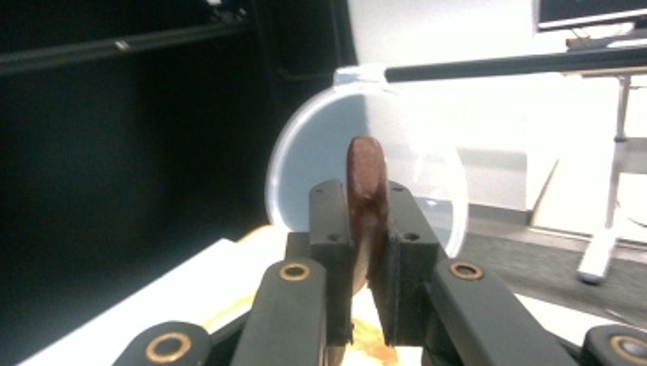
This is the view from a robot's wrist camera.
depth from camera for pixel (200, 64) ~1.342 m
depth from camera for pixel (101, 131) ~1.126 m
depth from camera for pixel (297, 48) ~1.442 m
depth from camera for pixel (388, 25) ~1.619 m
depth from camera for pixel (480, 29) ~1.442 m
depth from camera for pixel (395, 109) ~0.245 m
